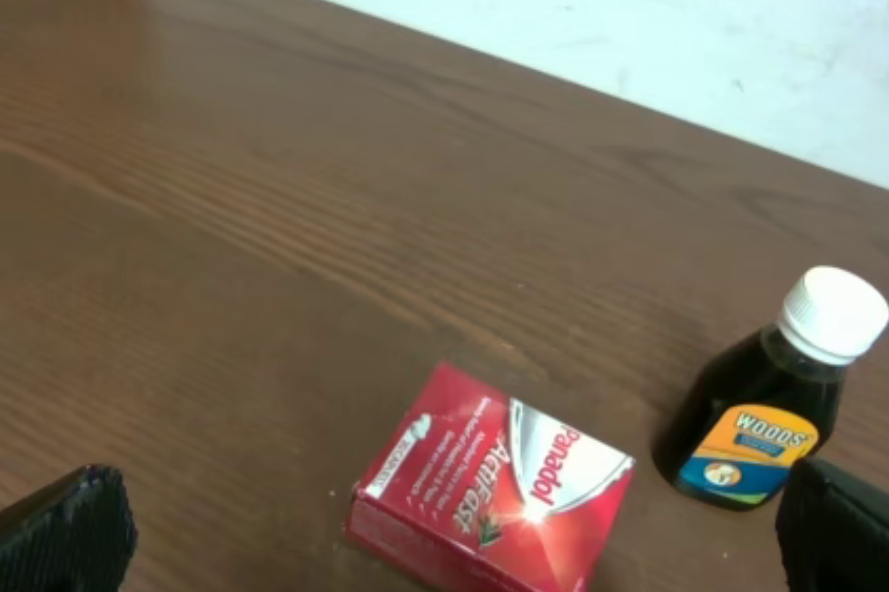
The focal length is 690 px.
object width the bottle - 5cm
